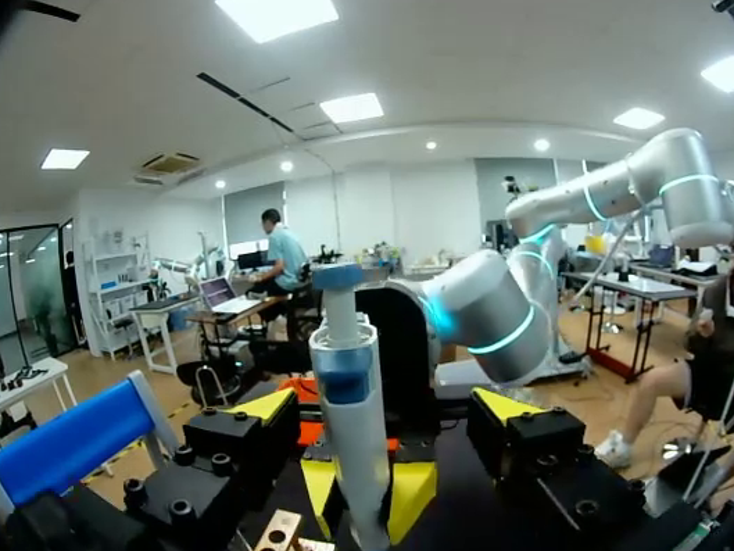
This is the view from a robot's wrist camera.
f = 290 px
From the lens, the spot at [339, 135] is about 365 cm away.
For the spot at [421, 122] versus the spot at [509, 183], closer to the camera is the spot at [509, 183].
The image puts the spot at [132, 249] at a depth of 369 cm.
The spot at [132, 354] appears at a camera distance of 307 cm.
